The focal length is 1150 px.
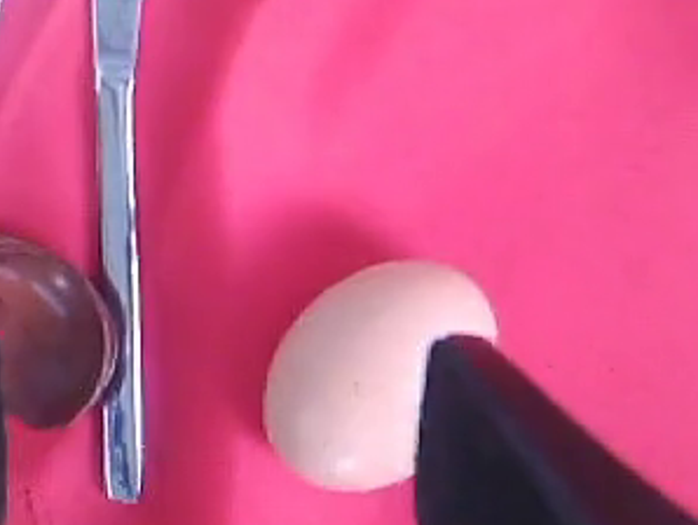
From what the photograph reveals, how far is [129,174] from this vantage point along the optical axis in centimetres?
29.0

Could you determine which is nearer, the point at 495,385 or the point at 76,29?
the point at 495,385

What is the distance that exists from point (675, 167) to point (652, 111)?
13 mm

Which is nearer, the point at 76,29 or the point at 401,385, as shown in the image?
the point at 401,385

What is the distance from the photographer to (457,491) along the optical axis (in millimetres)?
110

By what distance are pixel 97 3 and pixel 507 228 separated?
117 millimetres

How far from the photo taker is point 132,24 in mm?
287

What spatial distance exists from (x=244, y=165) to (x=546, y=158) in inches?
2.82

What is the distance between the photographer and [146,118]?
0.290 metres

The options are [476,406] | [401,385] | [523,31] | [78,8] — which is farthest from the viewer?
[78,8]

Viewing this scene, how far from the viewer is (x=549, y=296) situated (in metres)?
0.276

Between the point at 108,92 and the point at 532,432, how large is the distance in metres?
0.213

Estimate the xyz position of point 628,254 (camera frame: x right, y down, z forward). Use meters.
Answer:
(0.062, -0.003, 0.272)

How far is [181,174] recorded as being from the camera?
288 mm

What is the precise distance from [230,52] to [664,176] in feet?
0.342

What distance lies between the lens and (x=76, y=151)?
29.5 centimetres

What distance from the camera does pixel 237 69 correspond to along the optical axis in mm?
282

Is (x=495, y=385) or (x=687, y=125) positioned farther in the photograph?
(x=687, y=125)

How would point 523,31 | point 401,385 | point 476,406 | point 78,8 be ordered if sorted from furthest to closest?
point 78,8, point 523,31, point 401,385, point 476,406

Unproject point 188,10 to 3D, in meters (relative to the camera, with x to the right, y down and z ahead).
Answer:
(-0.040, -0.063, 0.284)

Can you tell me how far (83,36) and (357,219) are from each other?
0.086 m

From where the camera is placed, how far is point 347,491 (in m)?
0.263

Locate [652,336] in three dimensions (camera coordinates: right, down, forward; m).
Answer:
(0.066, 0.015, 0.273)
